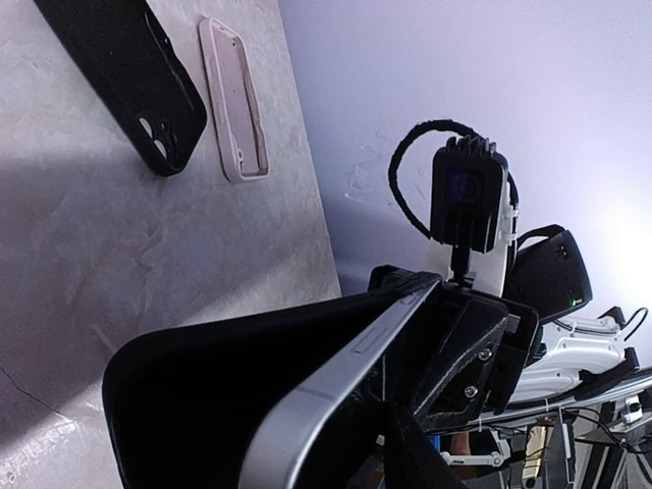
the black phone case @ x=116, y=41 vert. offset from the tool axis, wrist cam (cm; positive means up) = 12.2
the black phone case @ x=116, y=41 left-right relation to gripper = left
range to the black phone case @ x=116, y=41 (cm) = 15.7
